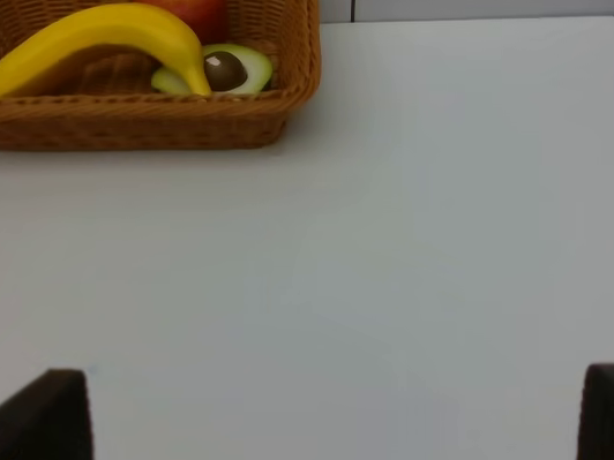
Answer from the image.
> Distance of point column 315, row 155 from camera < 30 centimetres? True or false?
false
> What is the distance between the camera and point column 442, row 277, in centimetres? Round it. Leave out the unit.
43
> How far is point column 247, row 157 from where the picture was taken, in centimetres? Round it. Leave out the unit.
51
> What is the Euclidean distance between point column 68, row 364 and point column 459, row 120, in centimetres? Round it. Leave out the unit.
33
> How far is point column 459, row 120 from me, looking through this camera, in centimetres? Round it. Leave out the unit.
53
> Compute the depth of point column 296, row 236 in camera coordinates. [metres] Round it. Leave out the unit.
0.45
